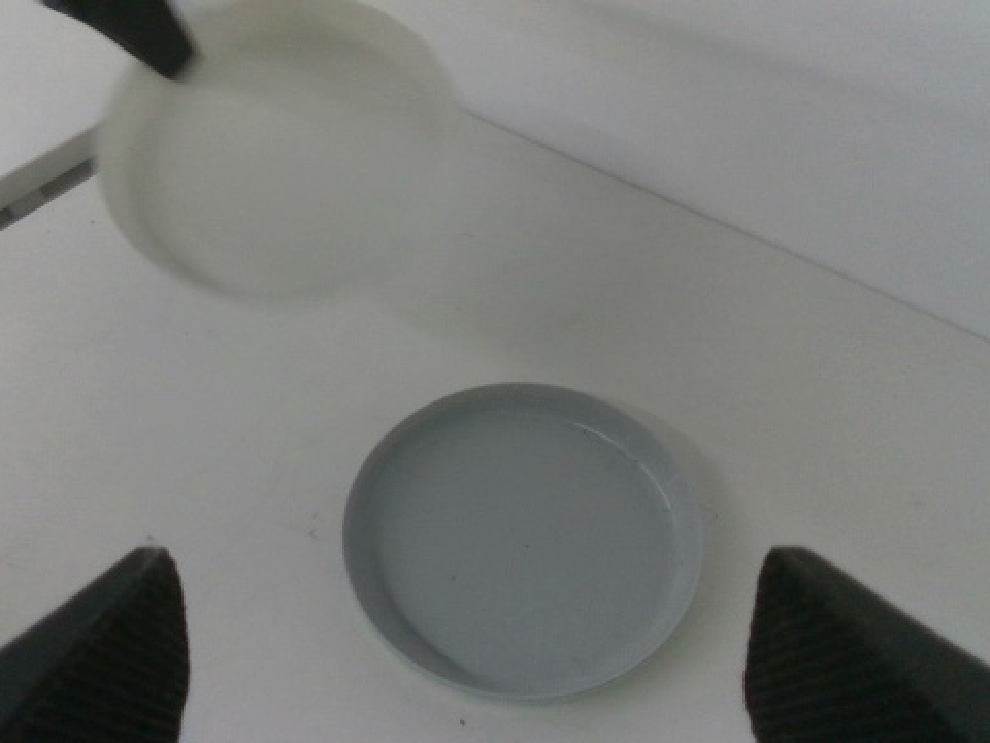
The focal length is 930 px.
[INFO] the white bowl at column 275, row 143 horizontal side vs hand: left
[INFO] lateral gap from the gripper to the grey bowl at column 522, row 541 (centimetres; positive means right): 5
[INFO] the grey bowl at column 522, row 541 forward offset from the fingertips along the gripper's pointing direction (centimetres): 33
